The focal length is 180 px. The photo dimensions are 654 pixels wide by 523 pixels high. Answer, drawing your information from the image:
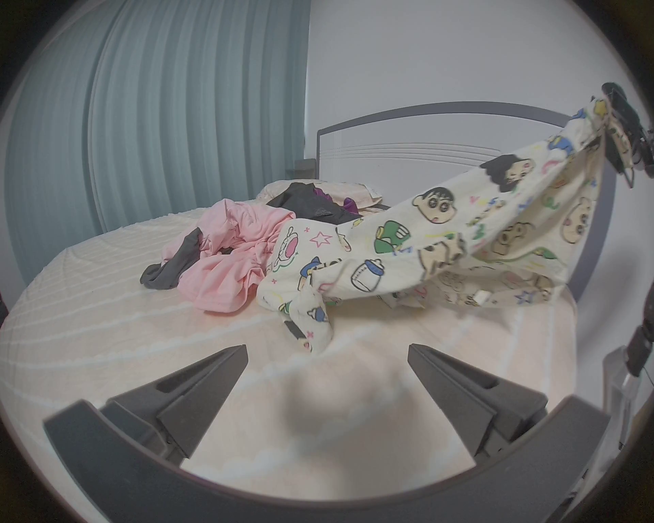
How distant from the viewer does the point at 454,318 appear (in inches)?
8.76

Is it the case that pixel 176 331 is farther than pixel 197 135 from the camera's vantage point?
No

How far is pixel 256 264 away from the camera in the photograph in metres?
0.276

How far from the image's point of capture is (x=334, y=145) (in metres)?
0.968

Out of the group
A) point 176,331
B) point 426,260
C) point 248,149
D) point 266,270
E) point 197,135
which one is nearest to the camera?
point 426,260

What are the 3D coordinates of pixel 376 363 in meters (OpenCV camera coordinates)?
(0.055, 0.111, 0.171)

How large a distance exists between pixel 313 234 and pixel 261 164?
140.3 centimetres

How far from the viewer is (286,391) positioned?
0.468ft

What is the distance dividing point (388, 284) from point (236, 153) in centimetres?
146.8

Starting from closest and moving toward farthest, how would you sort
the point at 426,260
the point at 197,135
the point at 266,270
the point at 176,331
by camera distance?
1. the point at 426,260
2. the point at 176,331
3. the point at 266,270
4. the point at 197,135

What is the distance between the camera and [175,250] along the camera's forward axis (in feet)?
0.987

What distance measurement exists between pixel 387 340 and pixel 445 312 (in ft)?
0.390

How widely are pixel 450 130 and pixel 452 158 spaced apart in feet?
0.319

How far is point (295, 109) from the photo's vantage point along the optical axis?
3.903 ft

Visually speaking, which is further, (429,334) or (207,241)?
(207,241)

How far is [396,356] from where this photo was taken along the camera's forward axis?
0.582 ft

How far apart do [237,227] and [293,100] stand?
1.502 meters

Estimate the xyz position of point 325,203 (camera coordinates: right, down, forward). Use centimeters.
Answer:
(-0.2, -13.4, 39.5)

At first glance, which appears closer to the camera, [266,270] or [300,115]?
[266,270]

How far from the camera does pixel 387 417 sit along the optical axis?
120mm

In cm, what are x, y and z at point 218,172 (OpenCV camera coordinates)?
(-79.9, -66.2, 110.9)

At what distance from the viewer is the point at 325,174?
112.4 cm

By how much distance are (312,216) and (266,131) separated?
1.335 meters
